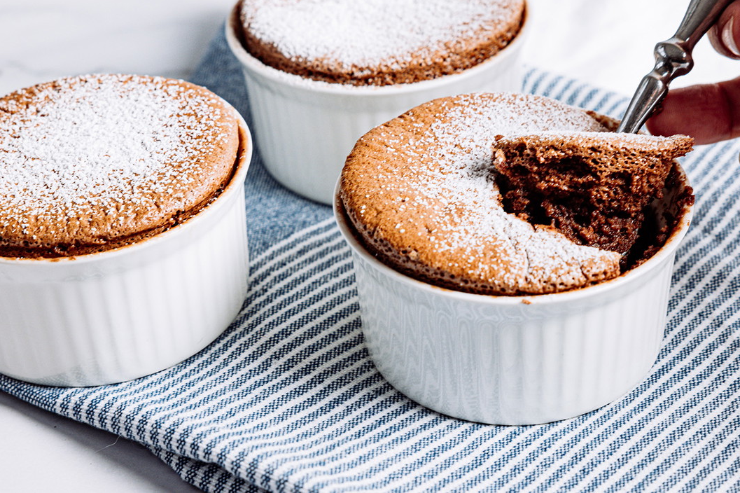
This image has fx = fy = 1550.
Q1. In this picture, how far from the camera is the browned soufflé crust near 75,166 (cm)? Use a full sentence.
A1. The estimated depth of the browned soufflé crust near 75,166 from the camera is 43.0 cm.

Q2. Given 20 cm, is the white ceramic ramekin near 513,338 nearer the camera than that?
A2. No

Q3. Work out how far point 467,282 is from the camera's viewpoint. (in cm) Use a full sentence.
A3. Seen from the camera, point 467,282 lies at a depth of 39.1 cm.

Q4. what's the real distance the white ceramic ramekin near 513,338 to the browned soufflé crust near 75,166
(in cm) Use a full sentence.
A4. The 3D distance between the white ceramic ramekin near 513,338 and the browned soufflé crust near 75,166 comes to 13.2 cm.

